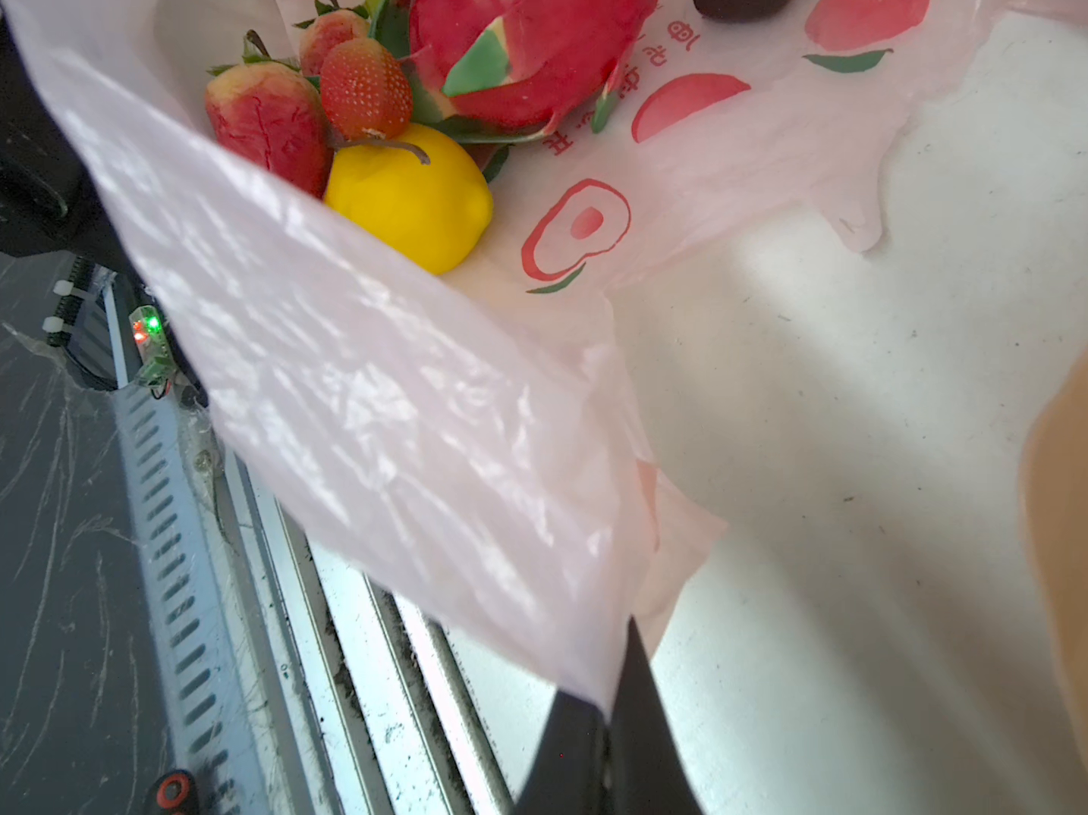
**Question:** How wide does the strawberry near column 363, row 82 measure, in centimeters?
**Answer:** Around 3.5 cm.

